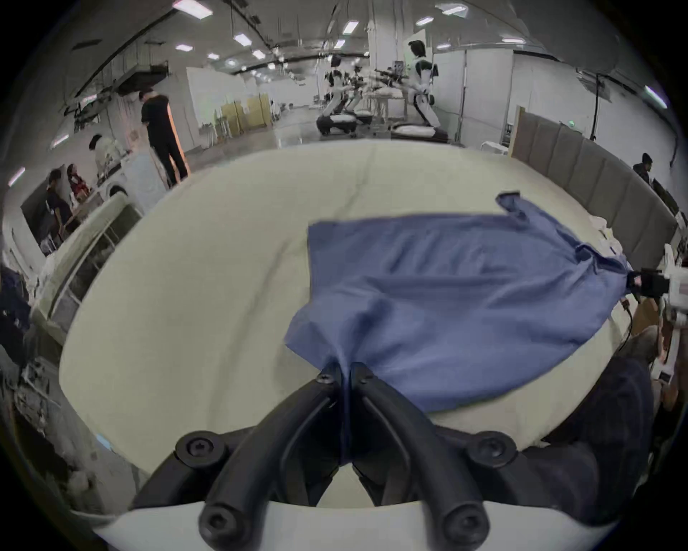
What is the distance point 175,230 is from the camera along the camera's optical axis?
1.331 feet

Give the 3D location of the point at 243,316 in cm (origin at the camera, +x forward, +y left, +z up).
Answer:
(22.4, 12.1, -4.8)

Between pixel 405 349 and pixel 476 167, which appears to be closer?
pixel 405 349

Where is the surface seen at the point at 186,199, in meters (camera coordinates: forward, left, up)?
(0.551, 0.565, 0.272)

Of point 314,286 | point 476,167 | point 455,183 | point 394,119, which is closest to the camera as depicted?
point 314,286

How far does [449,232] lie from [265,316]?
28.5cm

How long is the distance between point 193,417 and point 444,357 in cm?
25.2

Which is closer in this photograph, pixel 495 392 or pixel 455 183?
pixel 495 392

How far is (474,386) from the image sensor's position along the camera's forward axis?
0.129 m

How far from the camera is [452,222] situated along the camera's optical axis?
306mm

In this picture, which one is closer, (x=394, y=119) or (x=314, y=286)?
(x=314, y=286)

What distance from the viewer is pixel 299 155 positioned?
2.284 ft

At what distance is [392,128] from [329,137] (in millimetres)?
1352

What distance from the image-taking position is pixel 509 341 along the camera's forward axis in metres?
0.149

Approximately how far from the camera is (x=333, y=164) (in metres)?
0.576

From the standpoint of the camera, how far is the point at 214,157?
3494mm

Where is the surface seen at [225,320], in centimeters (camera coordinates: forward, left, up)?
(22.0, 14.6, -5.4)

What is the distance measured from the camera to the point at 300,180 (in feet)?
1.643

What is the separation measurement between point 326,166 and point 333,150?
23.4 cm

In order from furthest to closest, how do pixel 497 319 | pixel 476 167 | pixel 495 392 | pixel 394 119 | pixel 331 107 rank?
1. pixel 394 119
2. pixel 331 107
3. pixel 476 167
4. pixel 497 319
5. pixel 495 392

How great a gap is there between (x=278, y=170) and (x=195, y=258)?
0.427m

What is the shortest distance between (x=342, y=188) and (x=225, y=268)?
30.8cm

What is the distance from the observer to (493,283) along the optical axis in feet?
0.650
